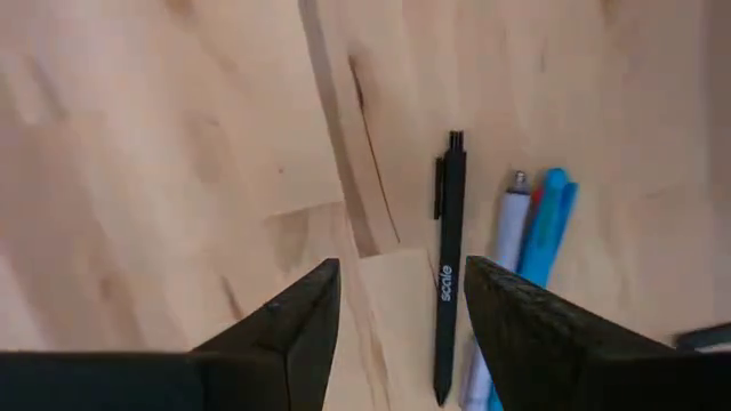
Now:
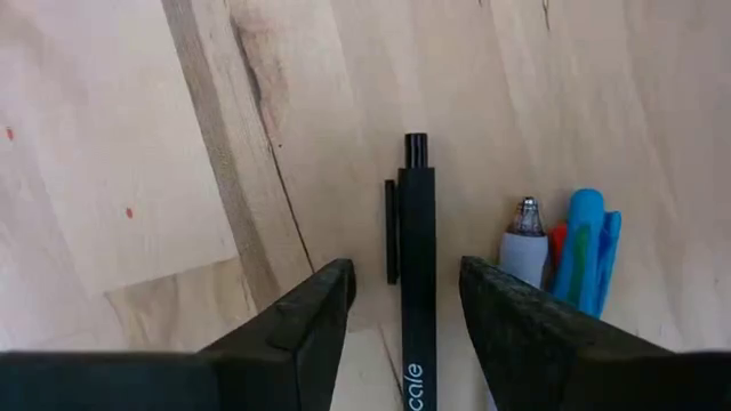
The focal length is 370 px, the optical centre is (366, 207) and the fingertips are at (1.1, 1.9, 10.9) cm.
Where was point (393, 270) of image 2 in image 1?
[437, 211]
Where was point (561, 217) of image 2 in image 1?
[539, 183]
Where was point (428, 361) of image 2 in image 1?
[455, 266]
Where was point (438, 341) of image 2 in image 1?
[461, 255]
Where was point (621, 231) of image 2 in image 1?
[577, 194]
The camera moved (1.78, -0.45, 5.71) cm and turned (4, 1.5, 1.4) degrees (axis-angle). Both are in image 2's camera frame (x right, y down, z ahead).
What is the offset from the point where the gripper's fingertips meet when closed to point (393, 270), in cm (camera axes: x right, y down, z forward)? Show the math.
In image 1: (437, 211)
Lens distortion: small
With the camera's turn undone = (437, 211) rotated by (-4, -1.5, -1.4) degrees = (428, 235)
Parallax in x = 428 − 393 = 35 px
Pixels from centre = 428 − 366 = 62 px
Depth = (focal length × move right − pixels from centre × move ahead) ÷ parallax = (370 × 1.78 − 62 × 5.71) ÷ 35 = (658.6 − 354.02) ÷ 35 = 304.58 ÷ 35 = 8.7 cm
Right of the camera = (x − centre x) × depth ÷ focal length = (393 − 366) × 8.7 ÷ 370 = 0.6 cm
Down from the camera = (y − centre y) × depth ÷ focal length = (270 − 207) × 8.7 ÷ 370 = 1.5 cm
From the fingertips = (right, down, depth) − fingertips = (0.6, 1.5, 8.7) − (1.1, 1.9, 10.9) = (-0.5, -0.4, -2.2) cm
Would closing now pinch that exact spot? maybe
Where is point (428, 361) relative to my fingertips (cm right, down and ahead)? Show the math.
In image 1: (455, 266)
Lens distortion: small
With the camera's turn undone = (455, 266) rotated by (-4, -1.5, -1.4) degrees = (448, 290)
Parallax in y = 290 − 361 = -71 px
Pixels from centre = 290 − 207 = 83 px
Depth = (focal length × move down − pixels from centre × move ahead) ÷ parallax = (370 × (-0.45) − 83 × 5.71) ÷ (-71) = (-166.5 − 473.93) ÷ (-71) = -640.43 ÷ (-71) = 9.0 cm
Right of the camera = (x − centre x) × depth ÷ focal length = (428 − 366) × 9.0 ÷ 370 = 1.5 cm
Down from the camera = (y − centre y) × depth ÷ focal length = (361 − 207) × 9.0 ÷ 370 = 3.7 cm
From the fingertips = (right, down, depth) − fingertips = (1.5, 3.7, 9.0) − (1.1, 1.9, 10.9) = (0.4, 1.8, -1.9) cm
Would closing now pinch that exact spot? maybe
